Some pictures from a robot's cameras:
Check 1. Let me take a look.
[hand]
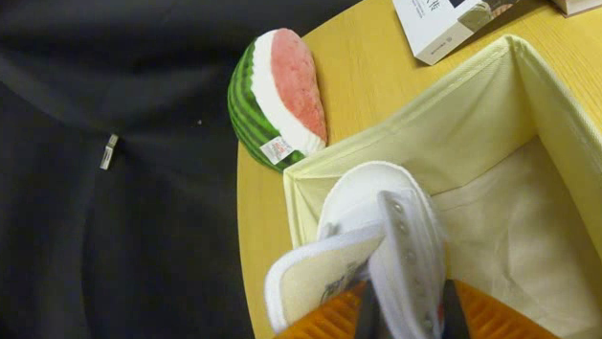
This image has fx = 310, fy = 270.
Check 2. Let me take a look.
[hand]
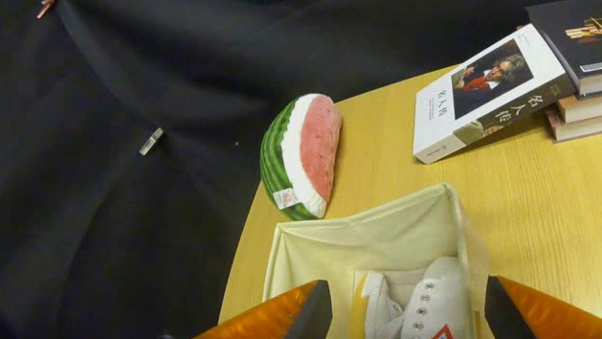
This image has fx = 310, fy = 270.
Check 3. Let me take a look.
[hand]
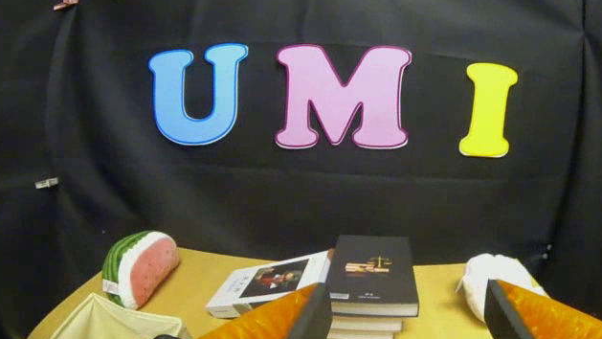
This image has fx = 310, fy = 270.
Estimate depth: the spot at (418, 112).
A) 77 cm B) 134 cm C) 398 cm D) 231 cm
A) 77 cm
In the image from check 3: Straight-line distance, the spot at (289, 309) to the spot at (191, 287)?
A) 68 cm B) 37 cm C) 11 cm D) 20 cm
A) 68 cm
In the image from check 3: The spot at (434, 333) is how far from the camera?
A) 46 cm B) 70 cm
A) 46 cm
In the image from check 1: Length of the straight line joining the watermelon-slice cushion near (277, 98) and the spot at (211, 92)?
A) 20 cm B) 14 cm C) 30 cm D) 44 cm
D) 44 cm
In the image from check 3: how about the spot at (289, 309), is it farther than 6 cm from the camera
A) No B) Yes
B) Yes
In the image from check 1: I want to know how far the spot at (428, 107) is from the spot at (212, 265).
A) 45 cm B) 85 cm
B) 85 cm
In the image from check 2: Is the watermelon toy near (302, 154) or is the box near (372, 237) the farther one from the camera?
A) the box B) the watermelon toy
B) the watermelon toy
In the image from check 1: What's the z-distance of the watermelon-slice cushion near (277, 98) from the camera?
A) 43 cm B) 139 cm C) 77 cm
A) 43 cm
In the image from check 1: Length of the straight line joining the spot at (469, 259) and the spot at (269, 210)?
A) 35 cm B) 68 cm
A) 35 cm
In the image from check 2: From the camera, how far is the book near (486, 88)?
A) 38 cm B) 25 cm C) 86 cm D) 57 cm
A) 38 cm
